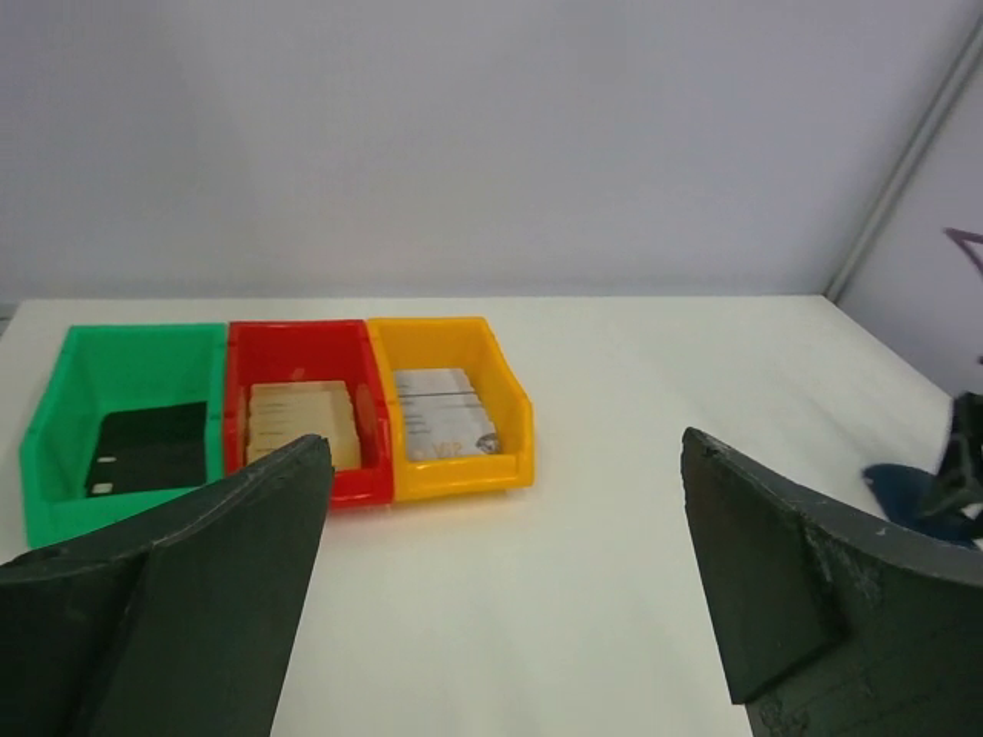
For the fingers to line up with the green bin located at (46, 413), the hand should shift 32.3 centimeters to the left.
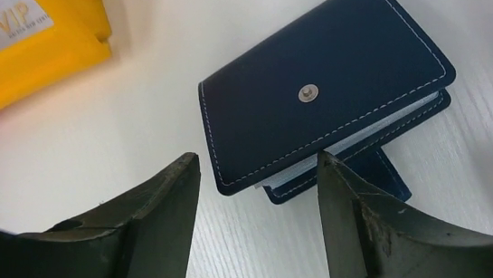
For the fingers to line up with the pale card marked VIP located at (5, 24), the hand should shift 16.1 centimeters to the left.
